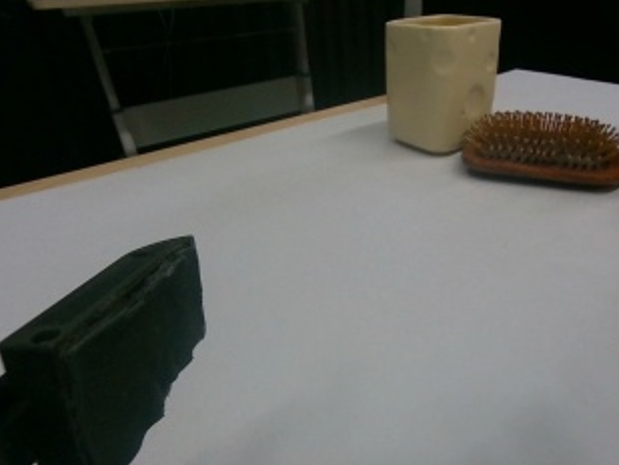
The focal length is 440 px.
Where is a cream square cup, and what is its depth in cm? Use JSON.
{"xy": [441, 45], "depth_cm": 35.4}
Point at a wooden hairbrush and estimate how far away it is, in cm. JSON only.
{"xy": [553, 147], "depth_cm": 33.1}
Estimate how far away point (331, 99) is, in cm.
239.1
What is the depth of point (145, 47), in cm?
159.7
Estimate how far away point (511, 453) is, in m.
0.16
